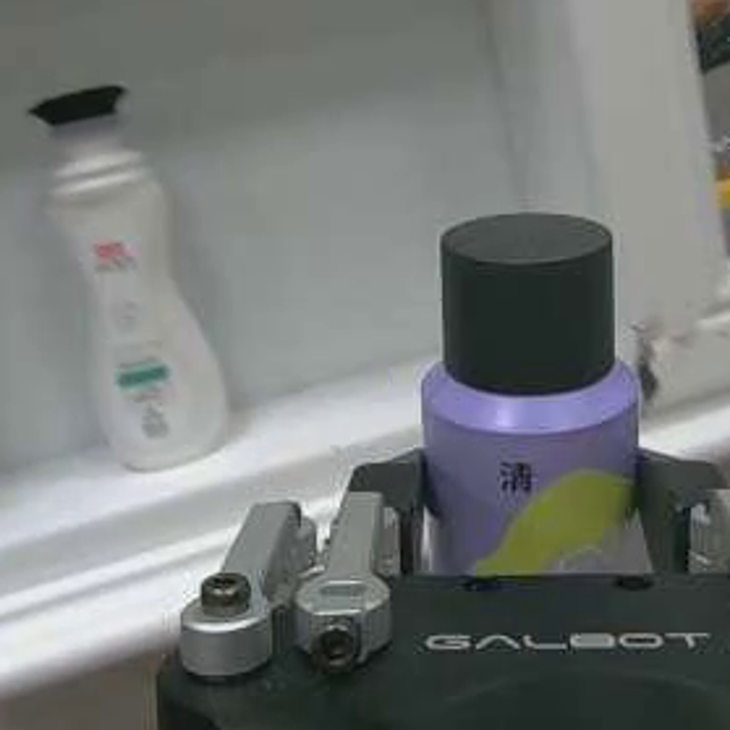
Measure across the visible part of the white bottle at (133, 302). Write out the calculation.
Physical span ≈ 14.4 cm
Edge pixels: (73, 92), (179, 462)
Span in pixels = √((179 − 73)² + (462 − 92)²) = 385 px
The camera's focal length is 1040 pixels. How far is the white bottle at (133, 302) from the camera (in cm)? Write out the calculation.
Depth = focal length × physical span / span in pixels = 1040 × 14.4 / 385 = 38.9 cm
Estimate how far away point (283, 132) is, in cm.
45.2
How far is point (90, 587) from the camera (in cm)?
35.2
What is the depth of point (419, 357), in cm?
48.3
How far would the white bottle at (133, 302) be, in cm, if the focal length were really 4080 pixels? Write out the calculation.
Depth = focal length × physical span / span in pixels = 4080 × 14.4 / 385 = 152.6 cm
